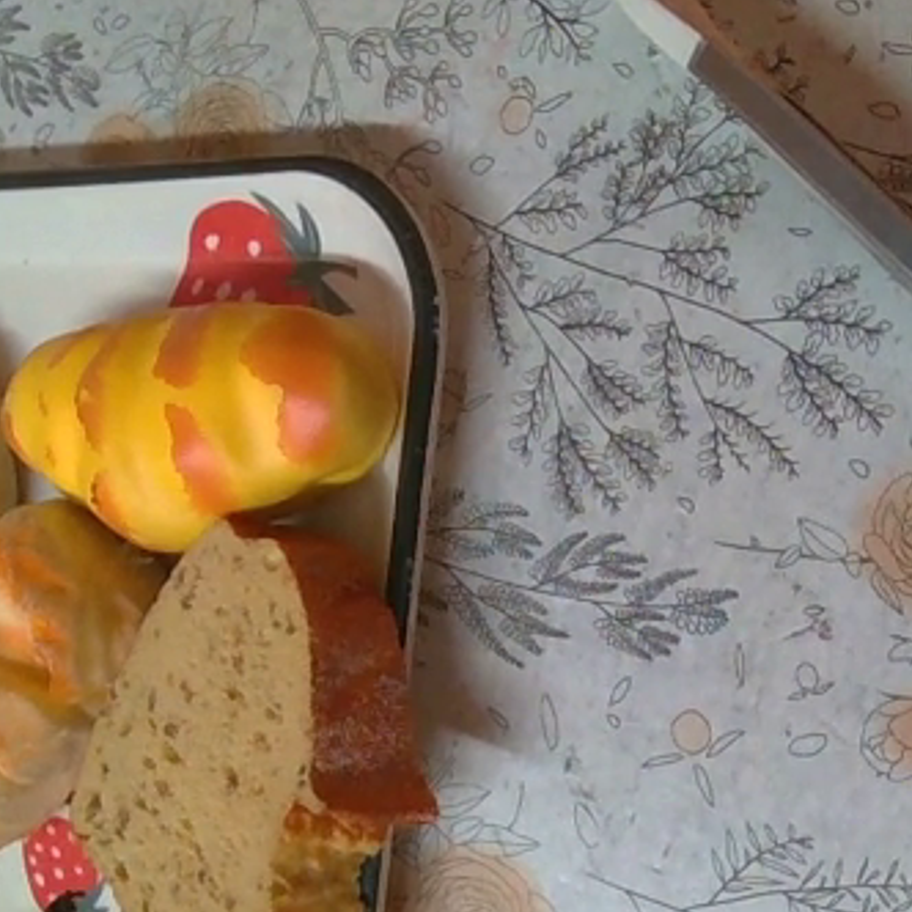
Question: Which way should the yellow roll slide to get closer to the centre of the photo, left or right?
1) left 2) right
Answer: 2

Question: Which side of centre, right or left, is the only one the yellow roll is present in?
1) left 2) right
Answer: 1

